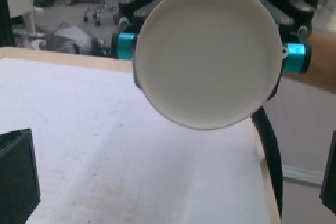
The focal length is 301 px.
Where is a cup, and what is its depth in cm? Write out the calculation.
Position in the image: (208, 54)
Opposite edges: (150, 103), (265, 8)
Apparent span = √((265 - 150)² + (103 - 8)²) = 149 px
Actual span ≈ 5.2 cm
Depth = focal length · actual span / apparent span = 301 · 5.2 / 149 = 10.5 cm
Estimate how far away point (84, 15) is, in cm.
322.0
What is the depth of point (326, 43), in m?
0.317
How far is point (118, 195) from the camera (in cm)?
32.5
